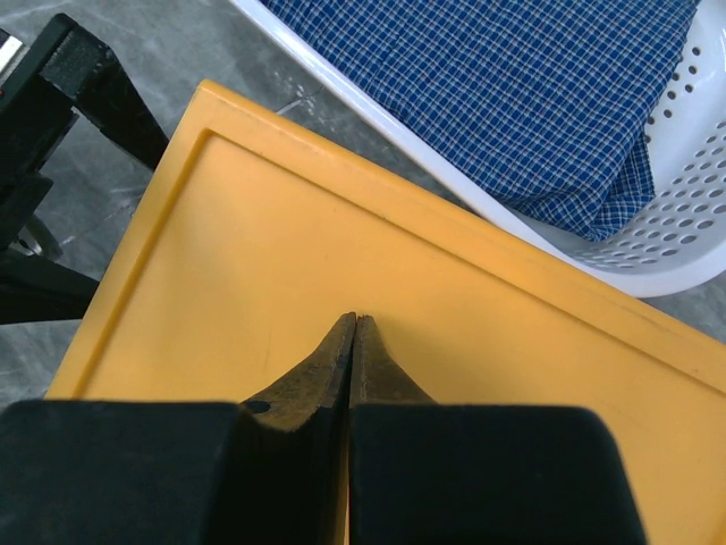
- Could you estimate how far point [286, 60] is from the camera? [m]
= 0.29
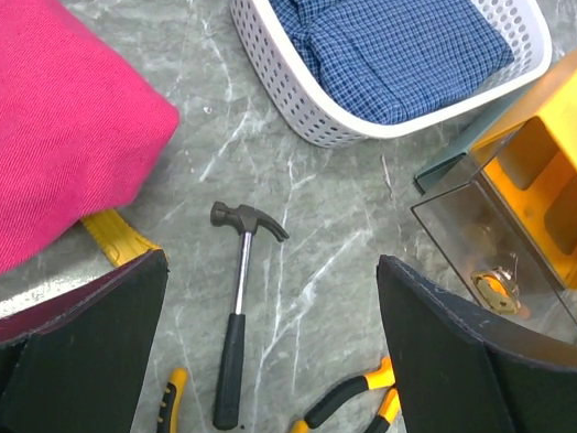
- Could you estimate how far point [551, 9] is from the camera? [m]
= 0.67
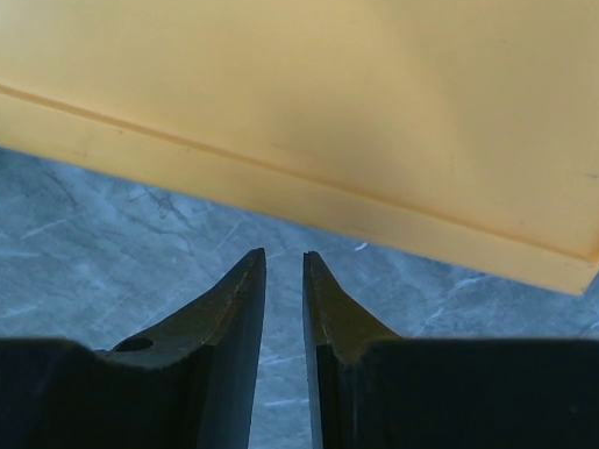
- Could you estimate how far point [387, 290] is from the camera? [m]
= 0.34
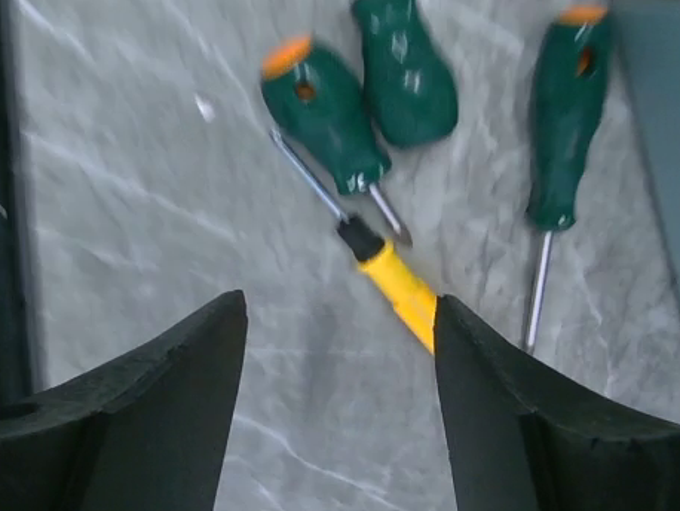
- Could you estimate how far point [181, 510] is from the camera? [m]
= 0.10
